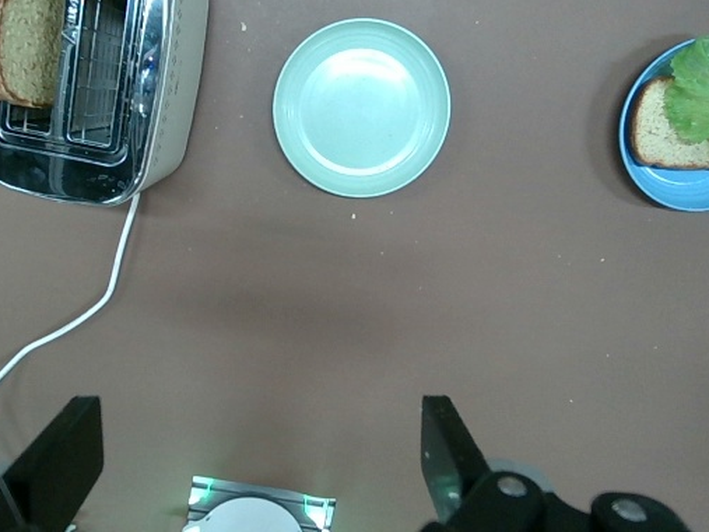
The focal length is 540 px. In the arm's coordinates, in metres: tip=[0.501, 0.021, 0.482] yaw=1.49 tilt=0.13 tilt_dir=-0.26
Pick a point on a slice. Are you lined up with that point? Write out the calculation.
Slice: at (21, 0)
Going straight down, the gripper lands at: (298, 167)
Gap right in the picture ≈ -0.204 m
Gap up in the picture ≈ 0.161 m
Picture right, in the arm's axes = (cos(yaw), sin(yaw)) = (cos(1.49), sin(1.49)) = (0.081, 0.997)
Picture up, in the arm's axes = (-sin(yaw), cos(yaw)) = (-0.997, 0.081)
Move = gap right · picture right + gap up · picture up = -0.204 · (0.081, 0.997) + 0.161 · (-0.997, 0.081) = (-0.177, -0.190) m
New position = tip + move = (0.501, 0.021) + (-0.177, -0.190) = (0.324, -0.169) m
Length of the move = √((-0.177)² + (-0.190)²) = 0.260 m
Lined up (within 0.02 m)? 0.260 ≥ 0.02, so no
